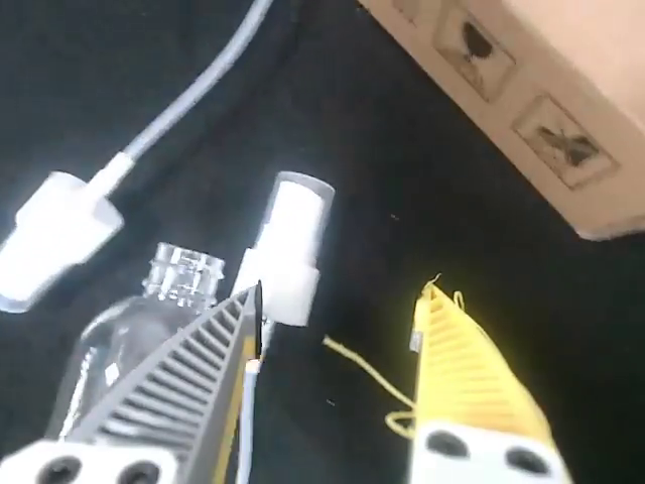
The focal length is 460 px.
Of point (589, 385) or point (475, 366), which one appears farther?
point (589, 385)

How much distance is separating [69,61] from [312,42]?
0.279 feet

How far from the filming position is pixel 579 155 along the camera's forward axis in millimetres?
119

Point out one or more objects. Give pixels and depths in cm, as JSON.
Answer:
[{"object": "uncapped bottle", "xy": [151, 301], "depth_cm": 14.2}, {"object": "cardboard box", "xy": [523, 110], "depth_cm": 12.7}]

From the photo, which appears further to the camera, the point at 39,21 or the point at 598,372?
the point at 39,21

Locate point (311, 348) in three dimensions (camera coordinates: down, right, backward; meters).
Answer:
(0.035, 0.001, -0.145)

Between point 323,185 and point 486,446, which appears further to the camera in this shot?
point 323,185

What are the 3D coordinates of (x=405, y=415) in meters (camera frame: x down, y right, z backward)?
(0.055, 0.029, -0.140)

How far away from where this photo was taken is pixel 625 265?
14.1 cm

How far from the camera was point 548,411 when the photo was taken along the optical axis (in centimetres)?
13.7

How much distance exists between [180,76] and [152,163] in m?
0.031

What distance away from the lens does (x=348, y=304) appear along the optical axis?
0.479ft

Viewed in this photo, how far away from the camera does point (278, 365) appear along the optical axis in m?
0.145

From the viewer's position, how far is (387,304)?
5.71 inches

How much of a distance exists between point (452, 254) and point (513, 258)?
0.062 feet

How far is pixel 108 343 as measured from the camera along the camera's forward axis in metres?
0.142

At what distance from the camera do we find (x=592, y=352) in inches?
5.47

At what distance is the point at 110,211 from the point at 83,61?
5.5 centimetres
